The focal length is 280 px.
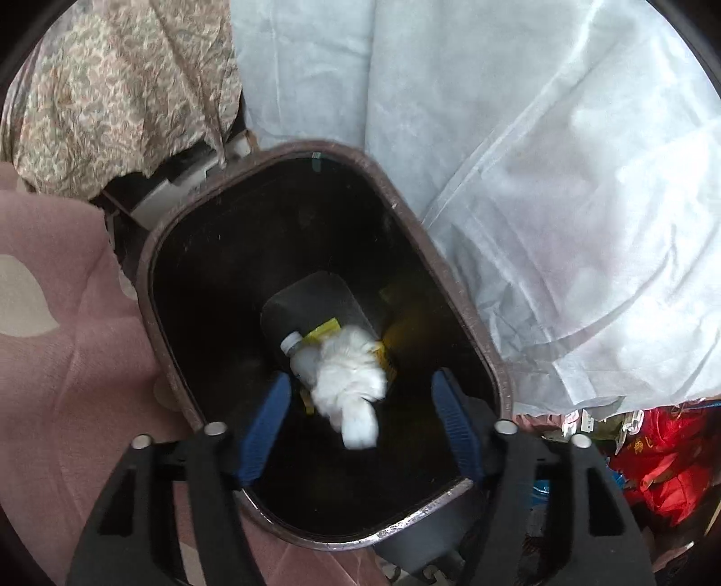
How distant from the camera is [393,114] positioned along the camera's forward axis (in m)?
0.190

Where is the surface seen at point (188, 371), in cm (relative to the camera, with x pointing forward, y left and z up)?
(17.1, 12.8, -5.1)

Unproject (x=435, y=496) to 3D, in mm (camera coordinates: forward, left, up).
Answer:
(157, -53, -138)

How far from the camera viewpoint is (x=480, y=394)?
196 mm

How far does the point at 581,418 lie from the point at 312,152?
603mm

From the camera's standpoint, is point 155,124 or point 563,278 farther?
point 155,124

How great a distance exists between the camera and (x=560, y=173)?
113 millimetres

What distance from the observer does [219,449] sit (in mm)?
63

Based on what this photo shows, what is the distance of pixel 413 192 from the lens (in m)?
0.230

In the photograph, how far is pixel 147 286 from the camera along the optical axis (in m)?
0.162

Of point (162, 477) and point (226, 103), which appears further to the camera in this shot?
point (226, 103)

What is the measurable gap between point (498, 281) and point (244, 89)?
0.452 meters

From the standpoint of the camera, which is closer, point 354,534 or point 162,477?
point 162,477

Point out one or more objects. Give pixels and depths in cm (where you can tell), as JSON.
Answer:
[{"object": "white crumpled tissue", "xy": [349, 388]}, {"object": "pink spotted tablecloth", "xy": [59, 338]}, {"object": "floral cloth", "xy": [117, 86]}, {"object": "dark brown trash bin", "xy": [455, 289], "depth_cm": 18.3}, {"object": "white sheet", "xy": [541, 158], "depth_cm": 11.9}, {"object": "small white bottle", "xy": [300, 356]}]

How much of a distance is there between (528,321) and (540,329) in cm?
1.2

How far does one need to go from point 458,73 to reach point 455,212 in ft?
0.363

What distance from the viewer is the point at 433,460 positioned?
20.7 centimetres

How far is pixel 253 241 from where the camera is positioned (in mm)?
273
